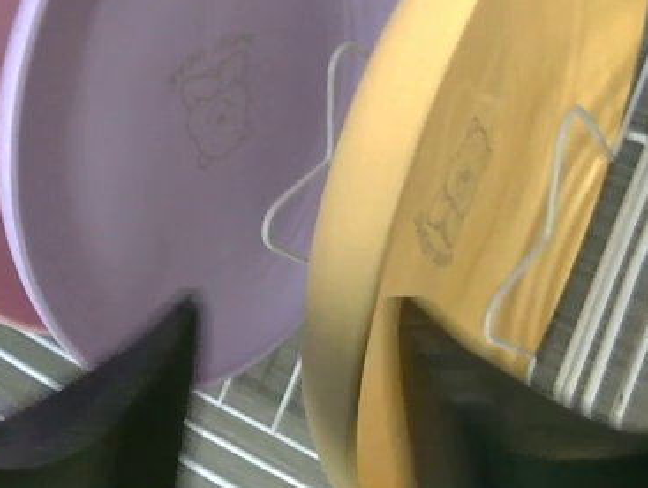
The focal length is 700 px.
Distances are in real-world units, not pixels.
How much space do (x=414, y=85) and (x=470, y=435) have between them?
66 mm

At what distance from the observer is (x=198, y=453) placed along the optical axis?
341mm

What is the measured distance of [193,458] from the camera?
34.1 cm

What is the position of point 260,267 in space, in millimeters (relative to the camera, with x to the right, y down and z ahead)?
(-24, 9, 266)

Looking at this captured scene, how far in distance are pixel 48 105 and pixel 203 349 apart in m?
0.107

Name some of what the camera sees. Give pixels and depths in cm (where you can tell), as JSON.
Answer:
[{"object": "peach-orange plate", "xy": [493, 152]}, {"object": "lilac plate", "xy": [193, 64], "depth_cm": 22.5}]

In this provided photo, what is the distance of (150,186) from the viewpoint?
0.223m

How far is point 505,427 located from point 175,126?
0.174 m

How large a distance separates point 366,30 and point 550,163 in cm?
9.6

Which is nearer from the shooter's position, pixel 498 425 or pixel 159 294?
pixel 498 425

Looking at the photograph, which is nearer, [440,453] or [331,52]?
[440,453]

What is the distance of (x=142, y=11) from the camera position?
0.647 ft

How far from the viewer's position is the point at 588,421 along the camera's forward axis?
3.24 inches

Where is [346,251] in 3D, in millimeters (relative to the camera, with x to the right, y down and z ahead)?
(4, 1, 131)

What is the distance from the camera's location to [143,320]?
0.740 ft

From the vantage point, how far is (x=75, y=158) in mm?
192

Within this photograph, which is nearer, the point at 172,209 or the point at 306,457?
the point at 172,209

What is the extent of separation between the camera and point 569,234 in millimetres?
274
